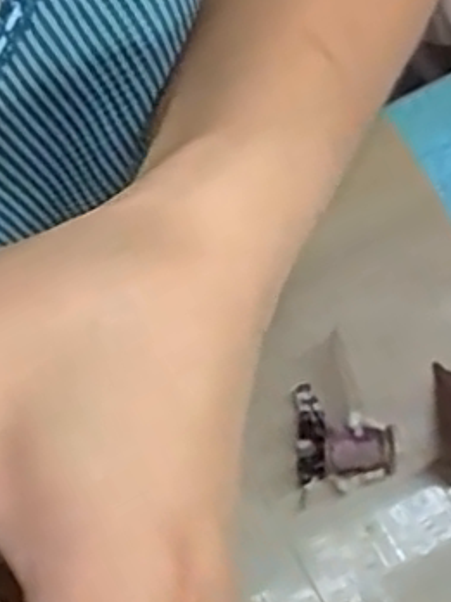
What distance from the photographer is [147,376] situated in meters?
0.175

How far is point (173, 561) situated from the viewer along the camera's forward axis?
0.529ft

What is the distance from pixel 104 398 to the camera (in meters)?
0.170

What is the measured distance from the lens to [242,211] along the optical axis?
0.201m

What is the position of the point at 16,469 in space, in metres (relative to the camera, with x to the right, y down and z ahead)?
(-0.034, 0.027, 0.164)

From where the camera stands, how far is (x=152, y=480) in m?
0.166

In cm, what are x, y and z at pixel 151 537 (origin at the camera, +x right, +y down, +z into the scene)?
(-1.2, 3.8, 16.1)

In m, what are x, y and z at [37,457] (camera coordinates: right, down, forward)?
(-0.030, 0.025, 0.163)

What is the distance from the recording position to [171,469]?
0.169 metres

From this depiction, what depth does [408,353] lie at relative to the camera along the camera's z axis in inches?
22.81

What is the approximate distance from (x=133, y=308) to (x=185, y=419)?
0.071ft

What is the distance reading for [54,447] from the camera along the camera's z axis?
0.538 ft

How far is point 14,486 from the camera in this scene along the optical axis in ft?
0.535
